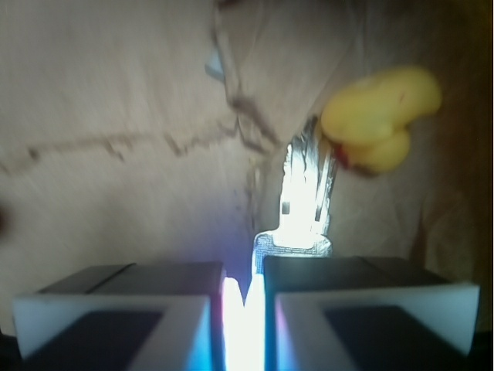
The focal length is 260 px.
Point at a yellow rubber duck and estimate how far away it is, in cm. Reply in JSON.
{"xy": [366, 119], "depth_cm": 6.9}
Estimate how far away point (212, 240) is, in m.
0.084
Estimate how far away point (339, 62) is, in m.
0.088
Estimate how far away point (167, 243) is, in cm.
8.1
